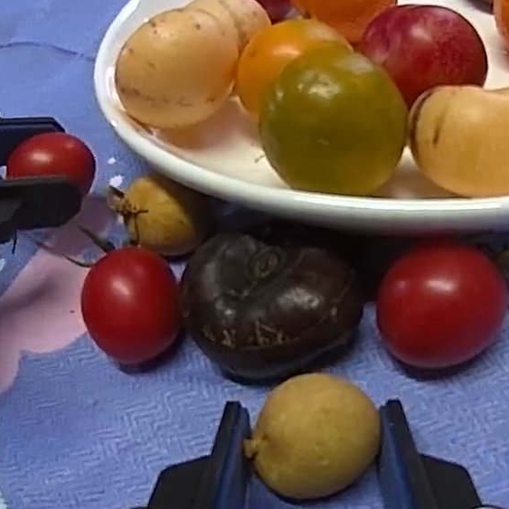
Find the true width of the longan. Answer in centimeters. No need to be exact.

~3 centimeters

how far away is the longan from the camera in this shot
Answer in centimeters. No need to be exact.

~11 centimeters

